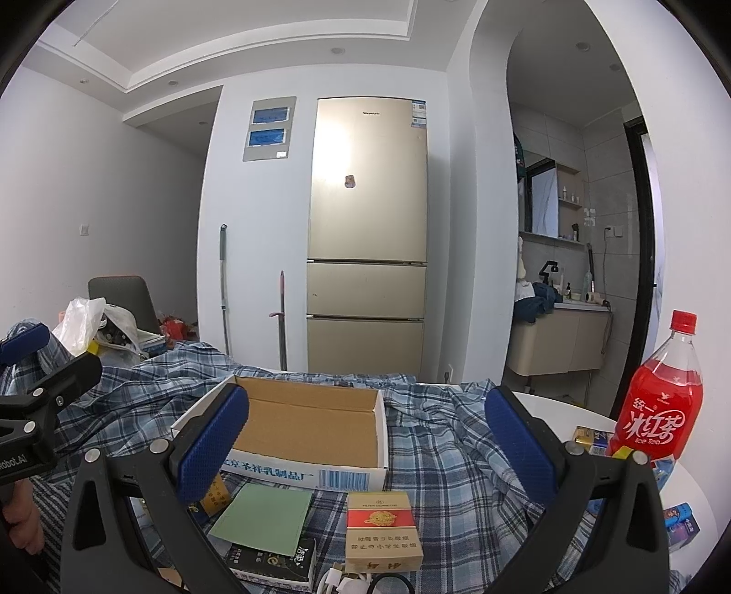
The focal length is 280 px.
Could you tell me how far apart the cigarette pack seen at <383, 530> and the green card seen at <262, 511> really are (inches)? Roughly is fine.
Close to 4 in.
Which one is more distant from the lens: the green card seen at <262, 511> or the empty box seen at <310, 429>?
That would be the empty box.
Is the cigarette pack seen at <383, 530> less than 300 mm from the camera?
yes
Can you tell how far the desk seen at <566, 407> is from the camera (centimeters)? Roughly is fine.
39 cm, roughly.
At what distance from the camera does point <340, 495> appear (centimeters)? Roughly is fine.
It's about 24 cm away.
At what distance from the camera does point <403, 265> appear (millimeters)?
1196 mm, roughly.
